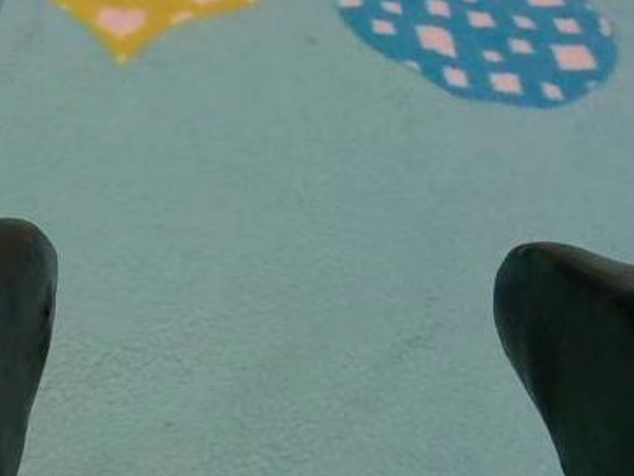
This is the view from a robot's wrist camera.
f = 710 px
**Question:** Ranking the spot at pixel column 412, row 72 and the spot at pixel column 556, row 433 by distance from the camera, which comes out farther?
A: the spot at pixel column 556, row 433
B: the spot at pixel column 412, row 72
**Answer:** B

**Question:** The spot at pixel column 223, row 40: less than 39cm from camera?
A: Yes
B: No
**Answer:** A

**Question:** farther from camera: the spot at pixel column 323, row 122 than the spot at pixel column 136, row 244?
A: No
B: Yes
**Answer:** B

